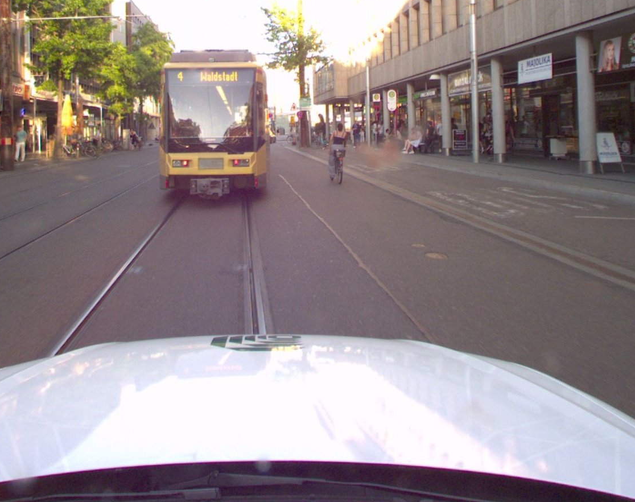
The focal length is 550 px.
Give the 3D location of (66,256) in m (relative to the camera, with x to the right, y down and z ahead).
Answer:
(-3.16, 0.08, 6.77)

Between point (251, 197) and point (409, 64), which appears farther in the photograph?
point (409, 64)

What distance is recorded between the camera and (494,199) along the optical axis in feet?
39.6

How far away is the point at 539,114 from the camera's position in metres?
24.5

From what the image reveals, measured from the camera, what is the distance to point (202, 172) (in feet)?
34.3

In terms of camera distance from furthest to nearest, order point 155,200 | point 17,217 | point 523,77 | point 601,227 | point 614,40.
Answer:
point 523,77 → point 614,40 → point 155,200 → point 17,217 → point 601,227

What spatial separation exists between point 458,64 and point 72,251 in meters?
19.5

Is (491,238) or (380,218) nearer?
(491,238)

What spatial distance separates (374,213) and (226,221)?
2.83 metres

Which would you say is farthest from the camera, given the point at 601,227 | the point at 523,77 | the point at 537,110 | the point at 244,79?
the point at 537,110

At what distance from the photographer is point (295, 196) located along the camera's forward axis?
12644 millimetres

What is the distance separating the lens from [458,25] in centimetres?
2277

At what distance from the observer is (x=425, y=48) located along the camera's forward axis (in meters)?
26.0

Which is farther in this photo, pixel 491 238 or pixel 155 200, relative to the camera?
pixel 155 200

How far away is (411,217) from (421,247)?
2545mm

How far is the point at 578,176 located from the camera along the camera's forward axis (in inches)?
592

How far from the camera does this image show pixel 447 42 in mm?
23157

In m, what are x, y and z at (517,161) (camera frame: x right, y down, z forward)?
(7.27, -3.36, 21.25)

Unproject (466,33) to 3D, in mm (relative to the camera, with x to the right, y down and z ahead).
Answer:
(5814, -8431, 21345)

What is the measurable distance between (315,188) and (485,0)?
1070 centimetres

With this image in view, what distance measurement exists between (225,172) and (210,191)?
0.50m

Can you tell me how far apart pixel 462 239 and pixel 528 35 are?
1183 cm

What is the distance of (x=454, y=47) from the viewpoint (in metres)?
22.5
